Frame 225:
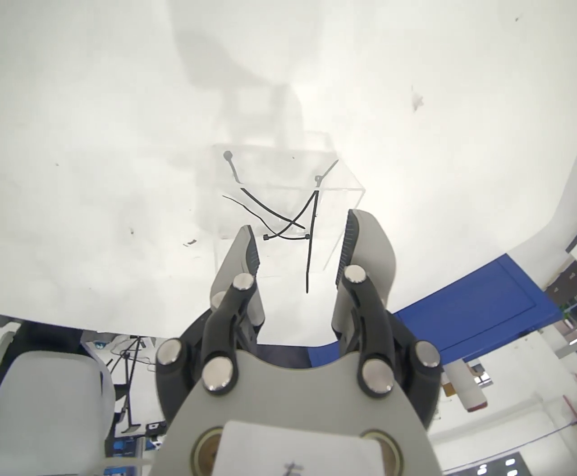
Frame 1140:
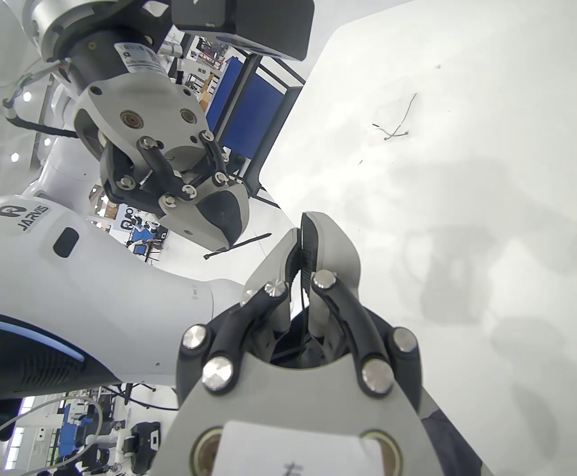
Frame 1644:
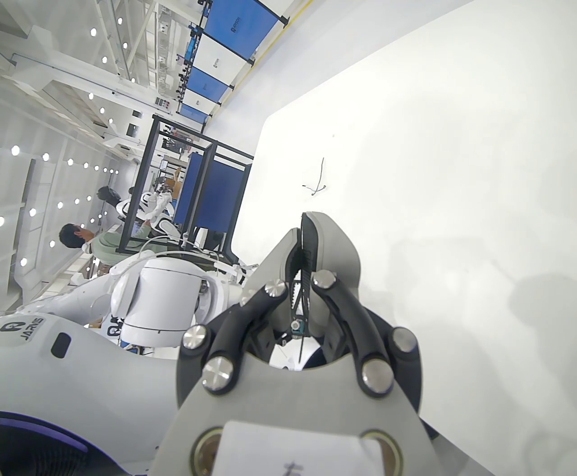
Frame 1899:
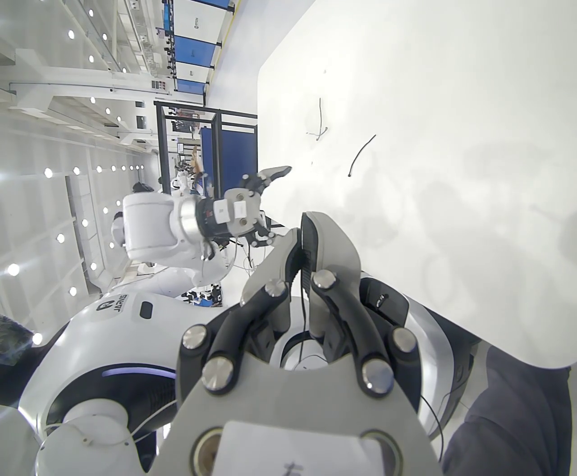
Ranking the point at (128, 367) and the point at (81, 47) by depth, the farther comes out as the point at (81, 47).
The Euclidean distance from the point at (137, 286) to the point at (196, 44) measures 5.082 meters.
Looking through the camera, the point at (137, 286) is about 0.532 meters away.
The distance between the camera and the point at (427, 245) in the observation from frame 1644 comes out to 0.292 meters.
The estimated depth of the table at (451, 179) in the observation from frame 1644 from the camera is 0.285 meters.
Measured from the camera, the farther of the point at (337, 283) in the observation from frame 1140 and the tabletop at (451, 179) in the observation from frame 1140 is the tabletop at (451, 179) in the observation from frame 1140.
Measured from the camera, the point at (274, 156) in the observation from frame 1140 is 0.764 meters away.
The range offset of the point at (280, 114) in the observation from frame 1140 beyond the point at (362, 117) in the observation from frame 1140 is 1.234 meters.
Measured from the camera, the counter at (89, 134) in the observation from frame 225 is 0.106 meters away.
